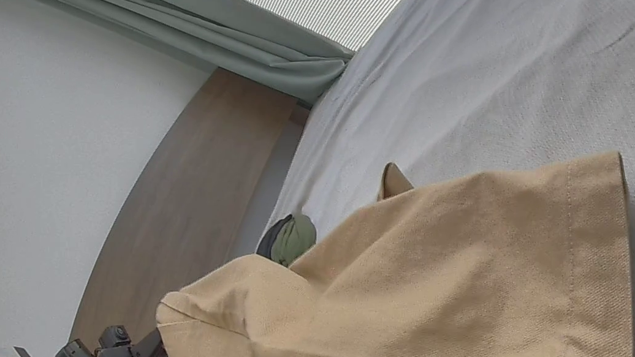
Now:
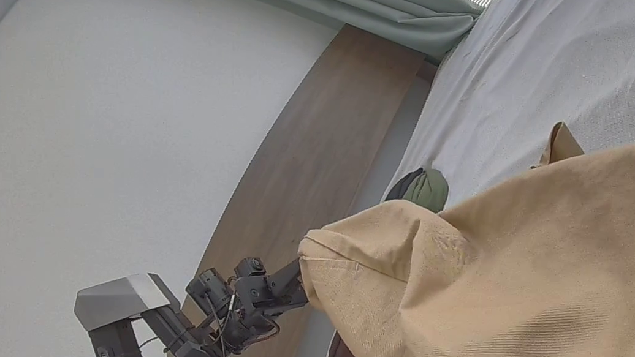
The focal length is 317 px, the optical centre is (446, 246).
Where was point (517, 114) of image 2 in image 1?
[373, 156]
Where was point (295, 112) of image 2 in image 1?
[163, 161]
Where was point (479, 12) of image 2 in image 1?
[350, 57]
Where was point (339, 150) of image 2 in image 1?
[210, 200]
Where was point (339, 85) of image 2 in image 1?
[209, 131]
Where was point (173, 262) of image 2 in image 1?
[41, 334]
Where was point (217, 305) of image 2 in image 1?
out of view
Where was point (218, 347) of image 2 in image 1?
out of view
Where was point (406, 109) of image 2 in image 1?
[279, 155]
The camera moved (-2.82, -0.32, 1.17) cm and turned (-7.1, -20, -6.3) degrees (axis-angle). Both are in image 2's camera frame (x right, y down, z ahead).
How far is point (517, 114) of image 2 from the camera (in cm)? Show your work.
Same point in image 1: (373, 156)
Lens distortion: too large to triangulate
Depth by eye ≈ 36.8 cm
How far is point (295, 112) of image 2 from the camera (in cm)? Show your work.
Same point in image 1: (163, 161)
Lens distortion: too large to triangulate
Depth by eye ≈ 105.2 cm
